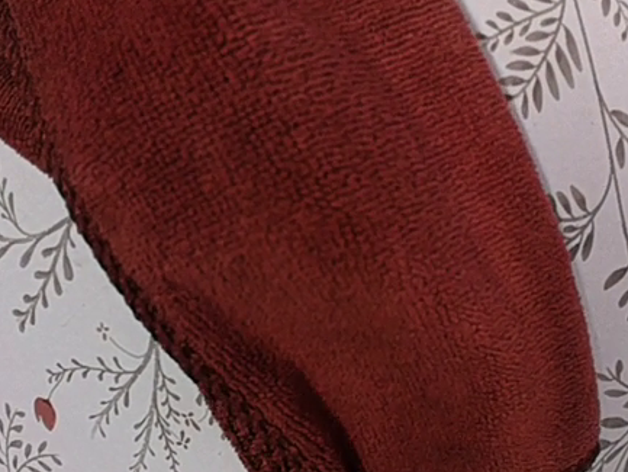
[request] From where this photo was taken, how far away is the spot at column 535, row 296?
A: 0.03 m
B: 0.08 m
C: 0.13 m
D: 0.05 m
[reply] B: 0.08 m
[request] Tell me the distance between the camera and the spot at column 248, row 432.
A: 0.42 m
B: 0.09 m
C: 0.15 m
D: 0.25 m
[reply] B: 0.09 m
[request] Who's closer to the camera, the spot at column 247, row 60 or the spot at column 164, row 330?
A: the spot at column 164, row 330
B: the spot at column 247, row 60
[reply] B: the spot at column 247, row 60
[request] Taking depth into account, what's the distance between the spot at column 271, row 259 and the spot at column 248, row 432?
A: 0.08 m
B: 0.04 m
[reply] B: 0.04 m
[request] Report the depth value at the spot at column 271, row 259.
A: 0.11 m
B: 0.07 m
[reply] B: 0.07 m
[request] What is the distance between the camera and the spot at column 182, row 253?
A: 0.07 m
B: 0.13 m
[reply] A: 0.07 m
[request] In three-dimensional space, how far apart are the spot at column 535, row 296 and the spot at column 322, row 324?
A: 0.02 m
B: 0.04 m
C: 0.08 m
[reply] B: 0.04 m
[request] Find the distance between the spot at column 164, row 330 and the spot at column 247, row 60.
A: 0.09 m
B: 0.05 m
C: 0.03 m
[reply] B: 0.05 m
